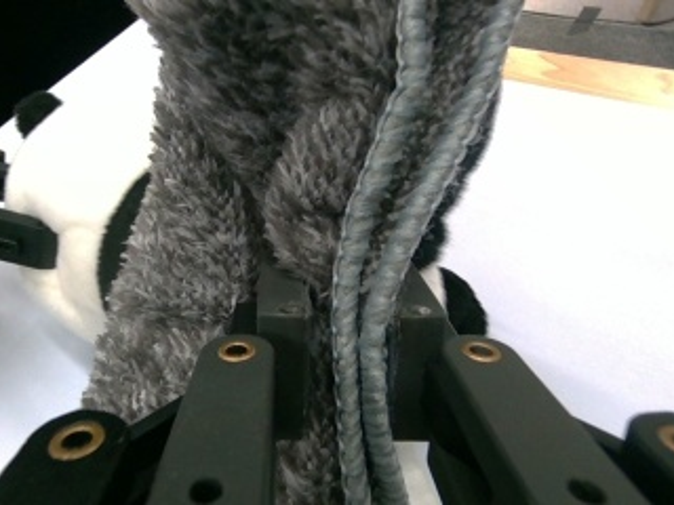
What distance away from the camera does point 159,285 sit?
0.351 feet

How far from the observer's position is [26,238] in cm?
19.9

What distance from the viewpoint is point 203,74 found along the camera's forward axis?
8.3 cm

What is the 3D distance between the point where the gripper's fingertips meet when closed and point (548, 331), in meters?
0.159

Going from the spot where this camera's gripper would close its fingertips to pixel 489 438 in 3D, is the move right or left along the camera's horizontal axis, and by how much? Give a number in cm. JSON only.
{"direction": "right", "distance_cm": 2.0}

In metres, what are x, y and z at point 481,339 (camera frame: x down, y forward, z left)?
(0.014, 0.077, -0.023)

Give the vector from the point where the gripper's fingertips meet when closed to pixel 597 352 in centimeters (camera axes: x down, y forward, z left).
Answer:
(3.9, 10.7, -12.0)

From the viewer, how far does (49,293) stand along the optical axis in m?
0.218

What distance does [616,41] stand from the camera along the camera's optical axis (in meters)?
1.343

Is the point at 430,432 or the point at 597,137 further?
the point at 597,137

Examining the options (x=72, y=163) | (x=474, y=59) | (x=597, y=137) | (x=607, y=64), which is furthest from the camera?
(x=607, y=64)

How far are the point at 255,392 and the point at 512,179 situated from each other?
0.260 m

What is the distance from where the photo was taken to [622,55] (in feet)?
4.279

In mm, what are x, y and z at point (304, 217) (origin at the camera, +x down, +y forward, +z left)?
(-6, 85, 6)

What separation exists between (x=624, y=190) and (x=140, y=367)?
26.7cm

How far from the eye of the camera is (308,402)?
8.5 centimetres

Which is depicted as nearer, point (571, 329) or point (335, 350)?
point (335, 350)

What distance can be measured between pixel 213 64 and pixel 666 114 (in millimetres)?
307

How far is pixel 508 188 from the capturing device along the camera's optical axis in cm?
28.2

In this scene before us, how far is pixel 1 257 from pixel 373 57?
210 mm

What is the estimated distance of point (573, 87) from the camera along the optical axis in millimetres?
347

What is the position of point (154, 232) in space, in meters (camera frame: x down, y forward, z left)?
(-0.005, 0.105, 0.043)

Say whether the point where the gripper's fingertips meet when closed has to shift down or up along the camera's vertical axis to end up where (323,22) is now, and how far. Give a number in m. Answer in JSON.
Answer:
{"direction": "up", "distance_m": 0.045}

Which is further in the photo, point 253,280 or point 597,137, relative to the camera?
point 597,137

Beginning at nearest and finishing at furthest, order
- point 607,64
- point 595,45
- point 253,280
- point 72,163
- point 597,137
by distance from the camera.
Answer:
point 253,280 < point 72,163 < point 597,137 < point 607,64 < point 595,45

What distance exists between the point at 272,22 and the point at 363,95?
20 mm
